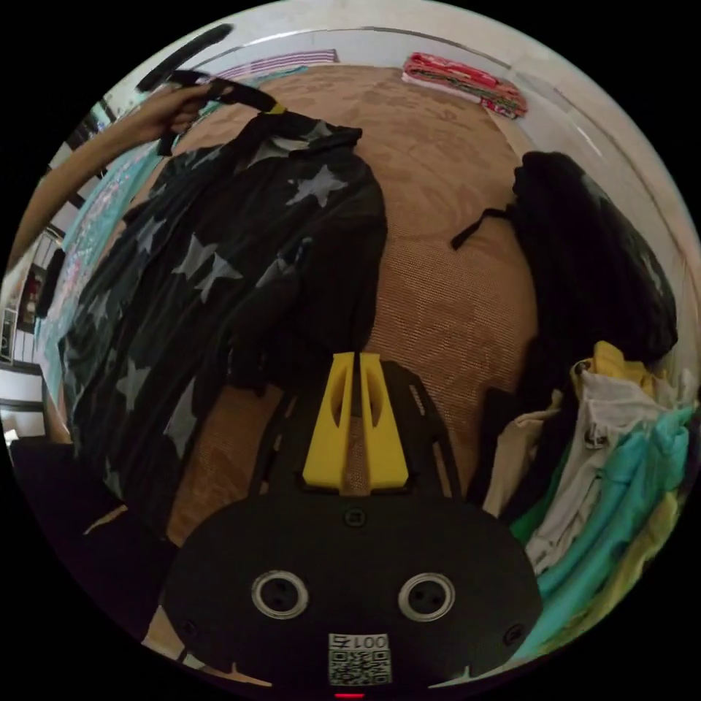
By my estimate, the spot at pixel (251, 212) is 24.7 centimeters from the camera.
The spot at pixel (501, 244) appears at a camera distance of 25.2 centimeters.
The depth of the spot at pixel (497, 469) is 20.0 centimeters.
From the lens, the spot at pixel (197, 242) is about 24.1 centimeters away.
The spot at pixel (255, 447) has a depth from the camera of 22.0 centimeters.
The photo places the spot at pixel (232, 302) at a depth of 22.7 centimeters.
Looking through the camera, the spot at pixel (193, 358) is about 22.1 centimeters away.
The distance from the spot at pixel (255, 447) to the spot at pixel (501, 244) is 46.4 centimeters.
